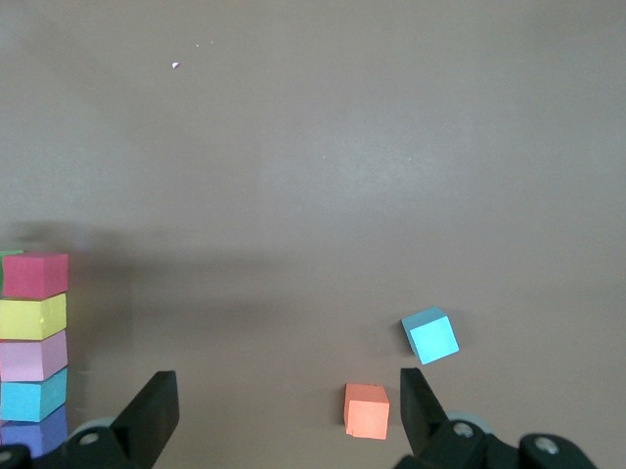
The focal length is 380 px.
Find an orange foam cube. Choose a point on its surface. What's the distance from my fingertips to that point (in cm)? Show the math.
Where the fingertips would meet: at (290, 373), depth ≈ 16.4 cm
Orange foam cube: at (366, 407), depth ≈ 58.2 cm
Forward = object depth − fingertip depth = 58.2 − 16.4 = 41.8 cm
Right of the fingertips ≈ 9.0 cm
Down from the fingertips ≈ 20.6 cm
Total distance = √(forward² + right² + down²) = √(41.8² + 9.0² + 20.6²) = 47.5 cm
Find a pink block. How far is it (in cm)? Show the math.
Position in the image: (35, 276)
Edge pixels: (35, 252), (35, 298)
Size in the image = 298 − 252 = 46 px
True size ≈ 6.8 cm
Depth = focal length × true size ÷ size in the image = 380 × 6.8 ÷ 46 = 56.2 cm
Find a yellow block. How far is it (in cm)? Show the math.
Position in the image: (26, 319)
Edge pixels: (31, 300), (34, 339)
Size in the image = √((34 − 31)² + (339 − 300)²) = 39 px
True size ≈ 6.0 cm
Depth = focal length × true size ÷ size in the image = 380 × 6.0 ÷ 39 = 58.5 cm
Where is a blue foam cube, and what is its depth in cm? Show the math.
Position in the image: (428, 331)
Edge pixels: (421, 312), (439, 357)
Size in the image = √((439 − 421)² + (357 − 312)²) = 48 px
True size ≈ 7.3 cm
Depth = focal length × true size ÷ size in the image = 380 × 7.3 ÷ 48 = 57.8 cm
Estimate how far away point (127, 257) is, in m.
0.607
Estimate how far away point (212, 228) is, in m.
0.606
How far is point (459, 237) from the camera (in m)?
0.615
